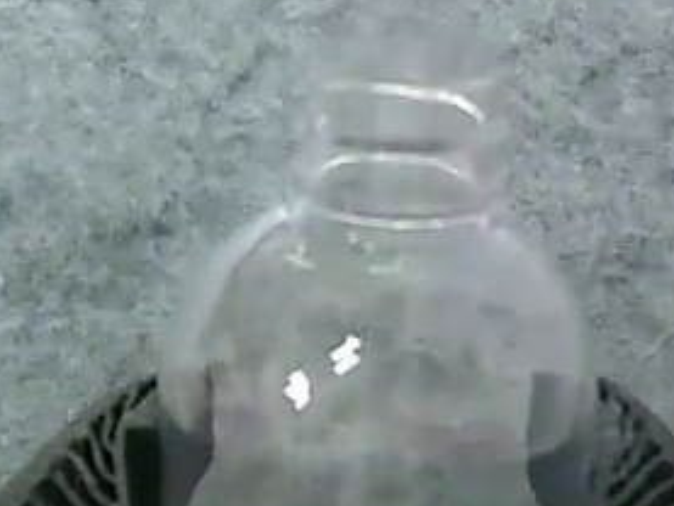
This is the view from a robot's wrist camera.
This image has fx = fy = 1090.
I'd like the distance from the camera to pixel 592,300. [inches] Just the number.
10.2

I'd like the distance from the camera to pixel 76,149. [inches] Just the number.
10.2

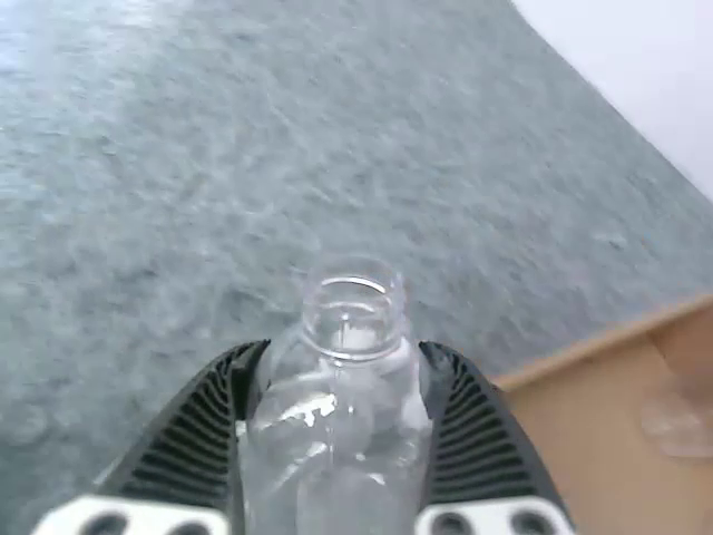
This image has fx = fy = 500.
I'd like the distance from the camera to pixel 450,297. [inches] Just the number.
11.1

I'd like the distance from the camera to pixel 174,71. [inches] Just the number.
12.0

